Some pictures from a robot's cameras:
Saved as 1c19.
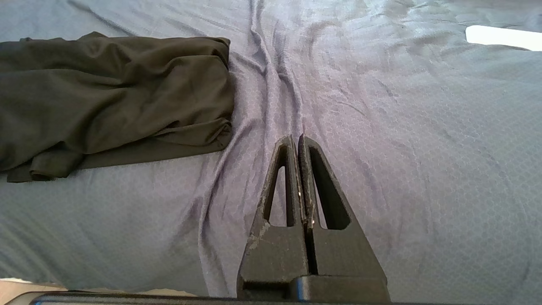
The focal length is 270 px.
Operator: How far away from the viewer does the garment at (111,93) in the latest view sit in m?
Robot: 0.309 m.
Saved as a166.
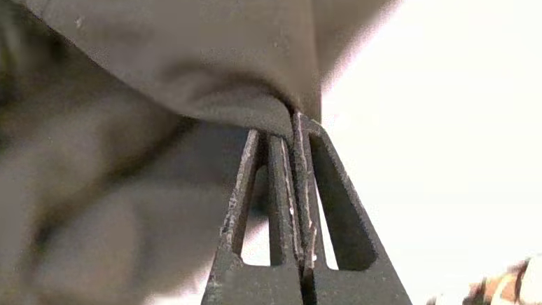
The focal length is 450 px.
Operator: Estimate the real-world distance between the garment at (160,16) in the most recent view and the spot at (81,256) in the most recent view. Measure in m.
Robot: 0.096 m.
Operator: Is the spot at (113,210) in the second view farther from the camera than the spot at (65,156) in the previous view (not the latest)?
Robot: No.
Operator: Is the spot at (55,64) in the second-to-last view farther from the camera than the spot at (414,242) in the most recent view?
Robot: Yes.
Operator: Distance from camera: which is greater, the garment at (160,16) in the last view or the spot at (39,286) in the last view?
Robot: The spot at (39,286) in the last view.
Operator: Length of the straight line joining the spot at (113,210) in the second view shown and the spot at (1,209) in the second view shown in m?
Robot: 0.040 m.
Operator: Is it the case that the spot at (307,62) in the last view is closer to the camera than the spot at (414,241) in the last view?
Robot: Yes.
